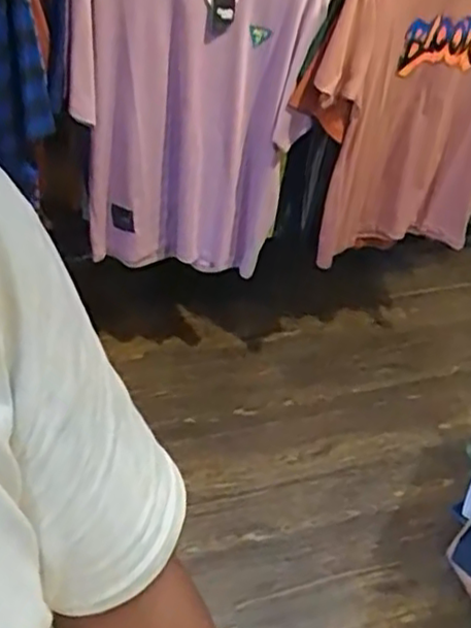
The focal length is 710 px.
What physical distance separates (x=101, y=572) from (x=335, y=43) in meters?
1.220

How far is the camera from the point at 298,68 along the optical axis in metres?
1.436

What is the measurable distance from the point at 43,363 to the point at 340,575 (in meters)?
1.392

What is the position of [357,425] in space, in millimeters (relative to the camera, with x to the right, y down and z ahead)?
(311, 286, 1823)

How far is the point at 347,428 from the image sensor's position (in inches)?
70.95

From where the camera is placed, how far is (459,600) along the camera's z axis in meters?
1.529

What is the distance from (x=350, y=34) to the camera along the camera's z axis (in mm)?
1392

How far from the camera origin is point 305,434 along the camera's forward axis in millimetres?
1793

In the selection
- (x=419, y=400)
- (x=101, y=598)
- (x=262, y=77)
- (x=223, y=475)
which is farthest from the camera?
(x=419, y=400)

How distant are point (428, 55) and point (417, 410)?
878 millimetres

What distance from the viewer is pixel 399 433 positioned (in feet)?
5.915

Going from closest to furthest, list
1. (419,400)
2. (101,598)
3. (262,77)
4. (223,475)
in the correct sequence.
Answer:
(101,598), (262,77), (223,475), (419,400)

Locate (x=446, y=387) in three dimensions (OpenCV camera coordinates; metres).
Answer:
(0.556, 0.194, 1.888)

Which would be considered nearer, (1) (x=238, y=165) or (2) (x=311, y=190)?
(1) (x=238, y=165)

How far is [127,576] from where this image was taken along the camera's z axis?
39.8 cm

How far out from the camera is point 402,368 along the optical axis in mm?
1959

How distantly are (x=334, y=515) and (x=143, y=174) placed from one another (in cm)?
89.3

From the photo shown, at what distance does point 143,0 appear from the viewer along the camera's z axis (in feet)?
4.469

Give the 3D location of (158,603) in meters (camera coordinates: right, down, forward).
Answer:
(-0.045, 0.169, 0.408)

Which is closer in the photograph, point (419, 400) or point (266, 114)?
point (266, 114)

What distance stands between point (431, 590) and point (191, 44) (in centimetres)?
124.2

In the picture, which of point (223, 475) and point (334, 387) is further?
point (334, 387)

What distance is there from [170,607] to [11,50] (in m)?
1.126
